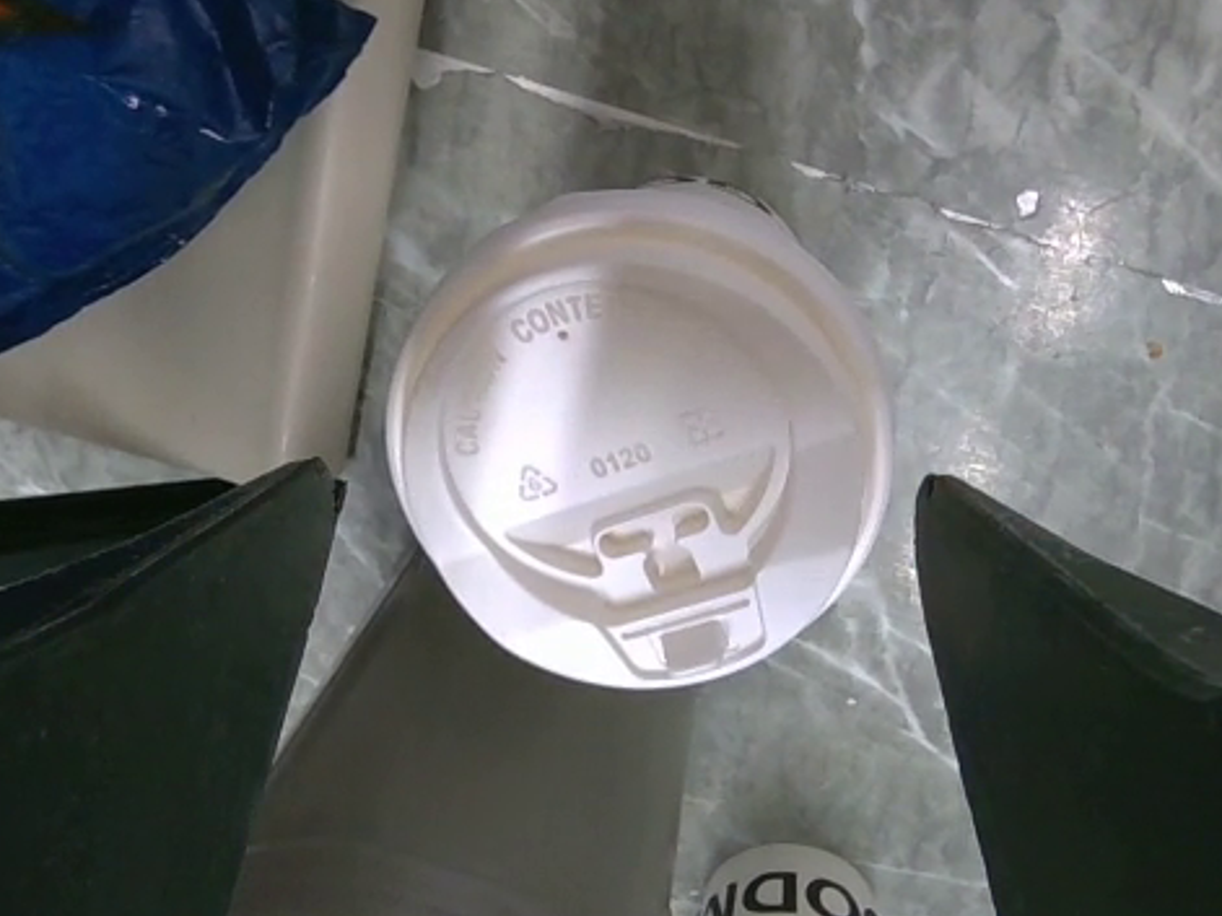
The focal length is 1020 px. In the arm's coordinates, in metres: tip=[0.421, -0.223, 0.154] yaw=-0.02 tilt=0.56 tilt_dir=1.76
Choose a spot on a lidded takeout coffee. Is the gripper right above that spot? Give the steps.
Lidded takeout coffee: pixel (642, 450)
Where the gripper would land: (642, 442)
Offset right in the picture ~ 0.000 m
Offset up in the picture ~ -0.002 m
Picture right, in the arm's axes = (cos(yaw), sin(yaw)) = (cos(-0.02), sin(-0.02)) = (1.000, -0.020)
Picture up, in the arm's axes = (-sin(yaw), cos(yaw)) = (0.020, 1.000)
Move = offset right * picture right + offset up * picture up = 0.000 * (1.000, -0.020) + (-0.002) * (0.020, 1.000) = (0.000, -0.002) m
Goal = tip + move = (0.421, -0.223) + (0.000, -0.002) = (0.421, -0.225) m
Distance to move = sqrt(0.000**2 + (-0.002)**2) = 0.002 m
Lined up (within 0.02 m)? 0.002 < 0.02, so yes
